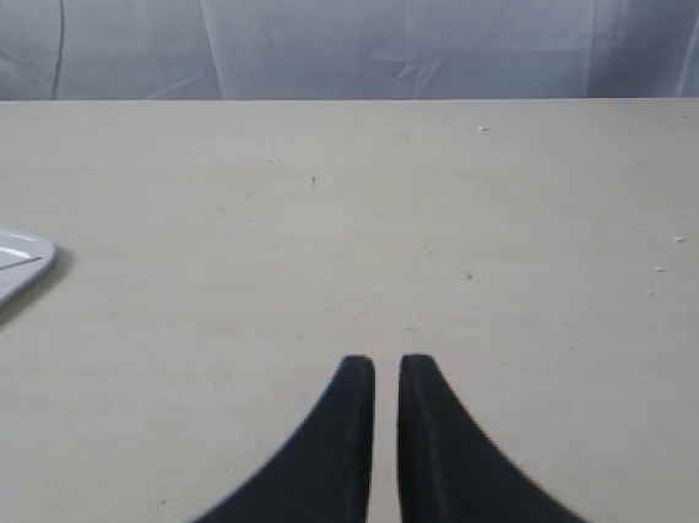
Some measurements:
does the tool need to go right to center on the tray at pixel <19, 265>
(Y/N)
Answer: N.
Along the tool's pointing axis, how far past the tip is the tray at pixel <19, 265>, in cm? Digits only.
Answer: 30.5
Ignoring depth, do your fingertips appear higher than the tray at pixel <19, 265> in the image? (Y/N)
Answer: N.
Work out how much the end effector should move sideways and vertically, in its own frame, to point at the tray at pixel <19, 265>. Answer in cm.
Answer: left by 26.3 and down by 9.9
